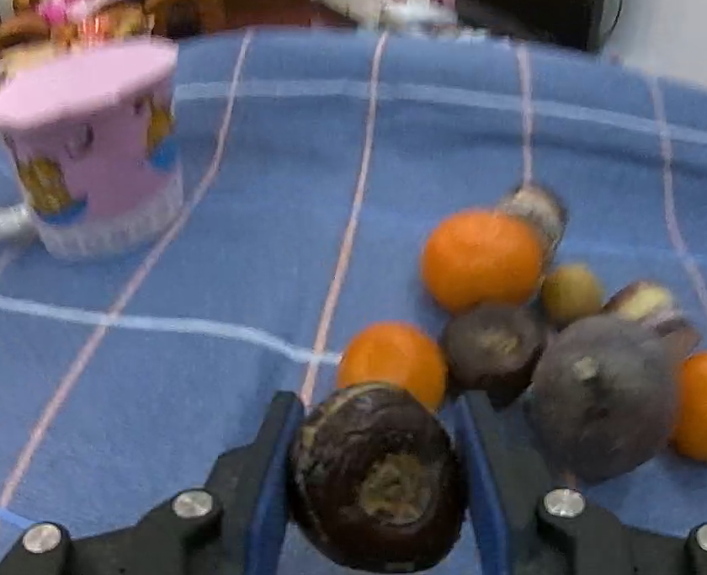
farthest of the dark brown flattened round fruit at (377,481) and the pink printed mug at (91,157) ... pink printed mug
more distant of the surface at (446,182) / the surface at (237,557) ... surface at (446,182)
more distant: the surface at (566,383) or the surface at (315,460) ... surface at (566,383)
the surface at (511,348) depth (cm) ... 16.5
